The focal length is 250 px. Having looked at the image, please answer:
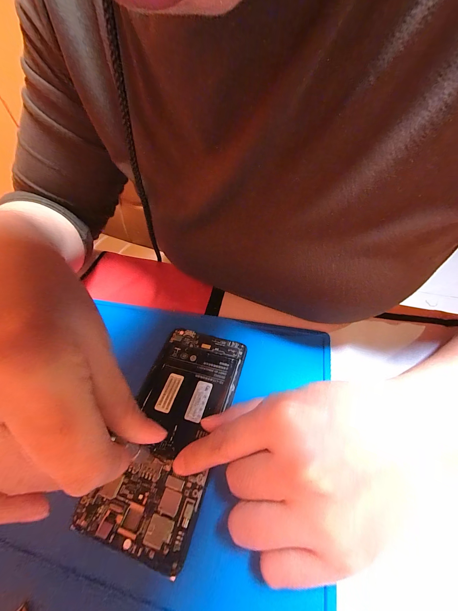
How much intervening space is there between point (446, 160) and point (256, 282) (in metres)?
0.160

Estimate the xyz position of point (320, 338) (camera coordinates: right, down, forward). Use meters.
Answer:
(0.082, 0.029, 0.221)

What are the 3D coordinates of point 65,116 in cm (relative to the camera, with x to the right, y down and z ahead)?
(-13.2, -15.3, 19.9)

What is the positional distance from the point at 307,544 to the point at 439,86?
0.194 metres

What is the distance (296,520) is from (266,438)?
34 millimetres

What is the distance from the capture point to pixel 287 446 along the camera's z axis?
109 millimetres

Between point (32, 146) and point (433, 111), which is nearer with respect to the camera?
point (433, 111)

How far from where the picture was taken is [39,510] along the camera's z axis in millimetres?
113

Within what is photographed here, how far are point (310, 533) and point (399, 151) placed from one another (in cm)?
17.1

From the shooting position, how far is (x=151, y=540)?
5.43 inches

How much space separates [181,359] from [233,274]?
9.8cm

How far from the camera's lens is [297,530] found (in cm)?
10.6

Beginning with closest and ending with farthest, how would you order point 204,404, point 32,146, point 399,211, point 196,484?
1. point 399,211
2. point 196,484
3. point 204,404
4. point 32,146

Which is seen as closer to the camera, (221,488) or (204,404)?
(221,488)

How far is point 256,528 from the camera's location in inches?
4.58

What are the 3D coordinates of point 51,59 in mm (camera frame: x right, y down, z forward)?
(-127, -176, 177)

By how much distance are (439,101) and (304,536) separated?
18.6 cm

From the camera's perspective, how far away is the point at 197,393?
0.194 m

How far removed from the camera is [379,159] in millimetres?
120

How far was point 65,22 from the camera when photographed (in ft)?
0.513

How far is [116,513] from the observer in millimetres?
147

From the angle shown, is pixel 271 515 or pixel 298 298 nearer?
pixel 271 515

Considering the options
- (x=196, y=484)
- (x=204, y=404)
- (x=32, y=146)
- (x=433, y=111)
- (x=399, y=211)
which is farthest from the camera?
(x=32, y=146)
